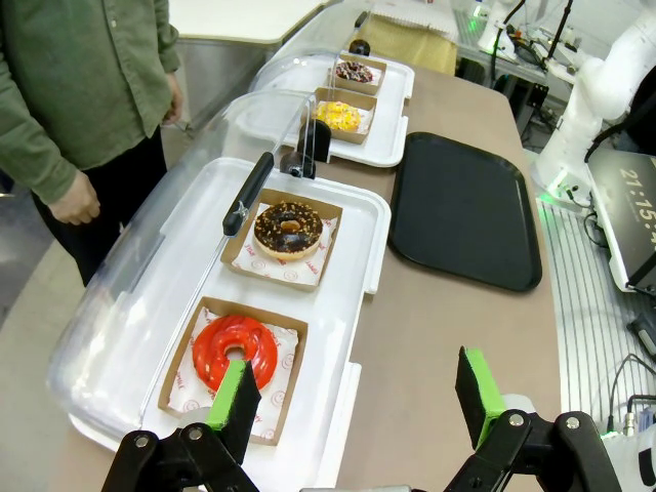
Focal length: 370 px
1. Estimate how far from the lens the surface at (264, 425) is. (Unit: cm) Answer in JSON.
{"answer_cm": 36.6}
2. For this photo, is the surface at (291, 297) or the surface at (398, 84) closer to the camera? Answer in JSON.
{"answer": "surface at (291, 297)"}
3. How much distance separates the camera from the surface at (85, 221)? (Unit: cm) Answer in JSON.
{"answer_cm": 59.5}
4. Quick one: the surface at (525, 19) nearer the lens than the surface at (378, 244)? Answer in JSON.
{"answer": false}
5. What distance separates the surface at (525, 19) from the surface at (85, 221)? (Unit: cm) Answer in JSON.
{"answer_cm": 276.6}
6. In this picture, how far from the camera is the surface at (437, 99)? (Unit: cm) Answer in JSON.
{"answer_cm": 85.4}
